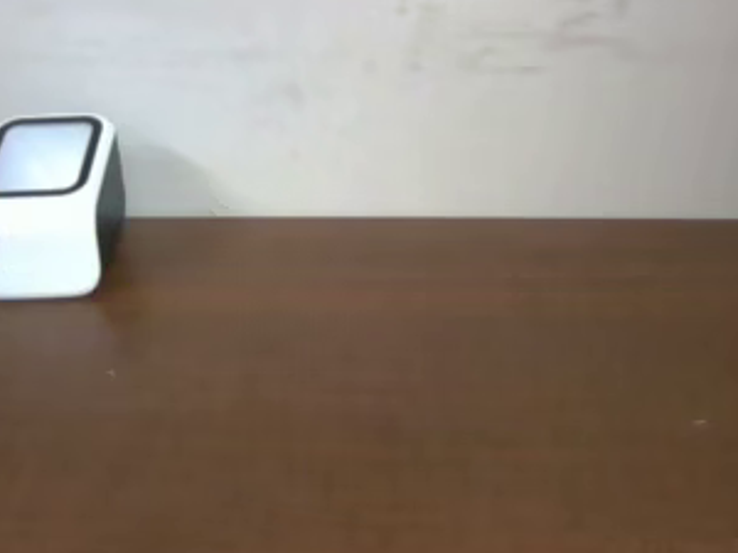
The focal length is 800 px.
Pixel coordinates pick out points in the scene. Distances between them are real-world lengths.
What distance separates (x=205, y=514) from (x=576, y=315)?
26.1 cm

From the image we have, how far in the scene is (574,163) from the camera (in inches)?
23.90

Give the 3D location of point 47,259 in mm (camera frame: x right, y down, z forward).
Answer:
(-205, -11, 508)

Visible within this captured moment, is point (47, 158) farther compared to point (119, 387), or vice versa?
point (47, 158)

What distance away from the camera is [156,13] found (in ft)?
1.885

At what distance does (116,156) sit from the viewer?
1.872ft

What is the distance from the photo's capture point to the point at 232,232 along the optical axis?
0.613 meters

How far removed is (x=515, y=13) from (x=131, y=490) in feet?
1.327

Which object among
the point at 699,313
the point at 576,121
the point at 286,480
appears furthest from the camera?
the point at 576,121

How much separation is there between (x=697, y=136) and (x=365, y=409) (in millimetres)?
351

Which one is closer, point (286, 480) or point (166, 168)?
point (286, 480)

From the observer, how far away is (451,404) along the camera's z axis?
0.412m

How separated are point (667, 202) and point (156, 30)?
40.3 centimetres

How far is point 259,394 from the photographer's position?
423mm

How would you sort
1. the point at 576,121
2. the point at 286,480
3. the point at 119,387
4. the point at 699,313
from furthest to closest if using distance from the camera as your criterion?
the point at 576,121, the point at 699,313, the point at 119,387, the point at 286,480

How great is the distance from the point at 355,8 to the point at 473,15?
0.082 m

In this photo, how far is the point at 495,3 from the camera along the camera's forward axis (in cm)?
55.9

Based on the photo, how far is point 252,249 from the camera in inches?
23.02

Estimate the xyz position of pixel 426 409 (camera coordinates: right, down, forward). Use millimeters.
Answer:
(30, 68, 408)

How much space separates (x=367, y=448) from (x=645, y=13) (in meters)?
0.369

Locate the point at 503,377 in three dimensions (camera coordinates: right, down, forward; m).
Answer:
(0.073, 0.055, 0.434)

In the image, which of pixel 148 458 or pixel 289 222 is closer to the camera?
pixel 148 458

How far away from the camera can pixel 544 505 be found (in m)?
0.345
